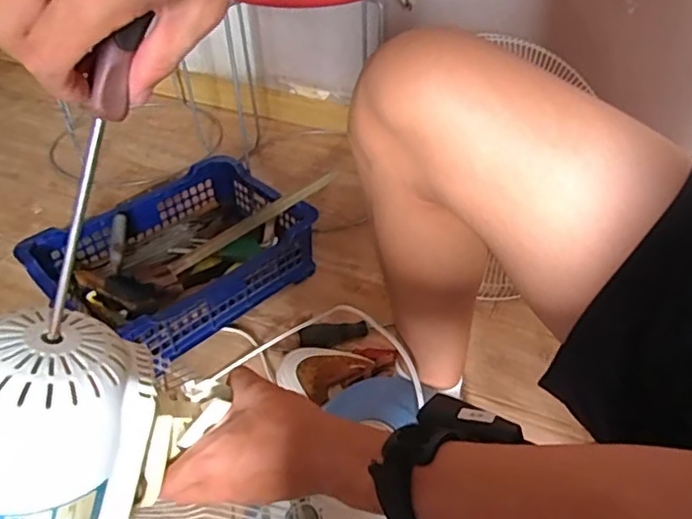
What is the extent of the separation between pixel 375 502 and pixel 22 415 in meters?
0.20

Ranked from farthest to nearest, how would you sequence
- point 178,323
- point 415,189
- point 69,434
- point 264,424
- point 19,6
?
point 178,323 > point 415,189 > point 264,424 > point 69,434 > point 19,6

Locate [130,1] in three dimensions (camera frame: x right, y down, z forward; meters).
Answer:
(-0.083, -0.100, 0.229)

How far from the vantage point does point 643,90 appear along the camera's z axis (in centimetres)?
96.7

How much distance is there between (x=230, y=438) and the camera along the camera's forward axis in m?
0.39

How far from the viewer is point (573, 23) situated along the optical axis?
37.16 inches

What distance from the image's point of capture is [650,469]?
0.25m

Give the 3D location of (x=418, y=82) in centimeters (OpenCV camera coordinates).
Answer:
(5.1, -12.3, 39.5)

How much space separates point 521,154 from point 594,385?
0.20m

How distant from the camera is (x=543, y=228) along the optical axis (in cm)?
40.7

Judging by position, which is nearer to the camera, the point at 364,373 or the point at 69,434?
the point at 69,434

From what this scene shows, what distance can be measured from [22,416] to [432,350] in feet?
1.23

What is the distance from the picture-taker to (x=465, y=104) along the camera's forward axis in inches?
15.41

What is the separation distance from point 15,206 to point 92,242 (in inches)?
12.19

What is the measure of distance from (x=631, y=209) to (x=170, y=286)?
0.63 metres

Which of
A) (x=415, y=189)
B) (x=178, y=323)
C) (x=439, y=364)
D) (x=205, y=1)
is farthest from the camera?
(x=178, y=323)

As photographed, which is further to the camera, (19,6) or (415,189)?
(415,189)

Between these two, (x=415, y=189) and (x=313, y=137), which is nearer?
(x=415, y=189)

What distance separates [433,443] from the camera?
0.33 meters

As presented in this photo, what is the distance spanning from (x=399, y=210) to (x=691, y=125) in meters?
0.78

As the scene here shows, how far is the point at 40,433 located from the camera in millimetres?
316

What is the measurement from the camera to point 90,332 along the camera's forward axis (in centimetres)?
35.7

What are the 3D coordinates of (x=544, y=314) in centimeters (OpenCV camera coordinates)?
(16.2, 4.5, 45.6)
